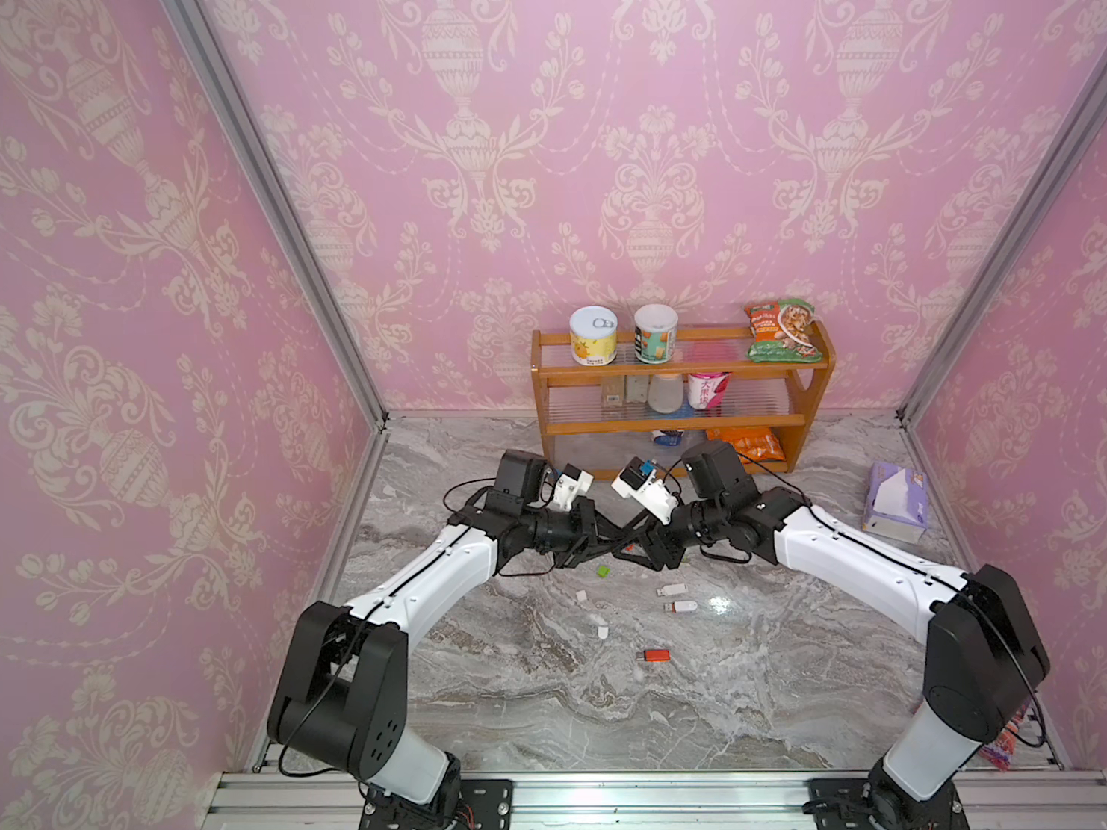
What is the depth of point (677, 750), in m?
0.803
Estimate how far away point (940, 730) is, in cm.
53.9
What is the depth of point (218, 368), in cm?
77.9
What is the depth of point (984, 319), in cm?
102.6
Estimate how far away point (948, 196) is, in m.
0.886
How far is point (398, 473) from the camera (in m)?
1.130
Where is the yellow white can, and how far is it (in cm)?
(593, 329), 87.0 cm
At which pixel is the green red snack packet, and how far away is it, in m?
(782, 333), 0.886 m
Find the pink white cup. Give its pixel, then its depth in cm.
(707, 390), 98.0 cm
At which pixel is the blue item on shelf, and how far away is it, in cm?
(669, 438), 112.6 cm
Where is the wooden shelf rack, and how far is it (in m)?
(597, 420), 1.047 m
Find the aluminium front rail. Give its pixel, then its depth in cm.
(220, 811), 78.9 cm
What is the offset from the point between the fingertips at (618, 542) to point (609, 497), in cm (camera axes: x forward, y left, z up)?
-6.4, 1.3, 6.9
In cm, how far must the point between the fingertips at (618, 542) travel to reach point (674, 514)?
11.3
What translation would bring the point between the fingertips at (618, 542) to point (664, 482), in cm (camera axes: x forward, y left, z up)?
-7.8, -6.1, 8.9
